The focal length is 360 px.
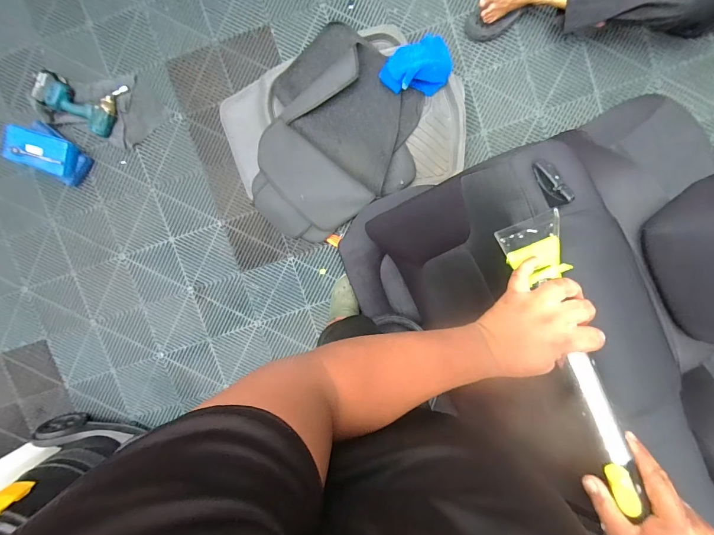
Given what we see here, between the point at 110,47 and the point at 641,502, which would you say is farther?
the point at 110,47

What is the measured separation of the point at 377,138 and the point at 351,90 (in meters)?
0.191

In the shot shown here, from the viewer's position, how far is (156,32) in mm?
1274

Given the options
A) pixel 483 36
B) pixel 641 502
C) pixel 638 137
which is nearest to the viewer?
pixel 641 502

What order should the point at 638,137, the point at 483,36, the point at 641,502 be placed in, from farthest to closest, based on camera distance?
the point at 483,36 → the point at 638,137 → the point at 641,502

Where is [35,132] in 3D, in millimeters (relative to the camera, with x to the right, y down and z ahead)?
(-1082, -454, 1200)

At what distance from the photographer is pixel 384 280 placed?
1.242 m

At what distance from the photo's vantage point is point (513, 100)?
1.252 metres

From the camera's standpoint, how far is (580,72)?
1.227 meters

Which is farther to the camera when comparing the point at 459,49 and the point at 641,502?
the point at 459,49

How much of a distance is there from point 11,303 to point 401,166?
1.459 meters

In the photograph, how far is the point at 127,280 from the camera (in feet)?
4.349

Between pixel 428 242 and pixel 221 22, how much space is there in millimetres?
1102

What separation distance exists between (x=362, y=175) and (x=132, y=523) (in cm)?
113.6

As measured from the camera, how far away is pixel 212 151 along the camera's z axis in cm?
129.1

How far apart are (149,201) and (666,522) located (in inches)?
59.05

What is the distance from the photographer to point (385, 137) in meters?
1.187

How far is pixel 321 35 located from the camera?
1208mm

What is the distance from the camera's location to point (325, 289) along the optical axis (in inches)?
52.55

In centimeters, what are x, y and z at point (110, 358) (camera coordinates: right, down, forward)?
(-91.1, 33.6, 132.1)

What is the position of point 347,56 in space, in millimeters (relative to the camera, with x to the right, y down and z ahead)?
(-30, -686, 1159)

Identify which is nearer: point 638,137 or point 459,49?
point 638,137

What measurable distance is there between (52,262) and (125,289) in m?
0.280
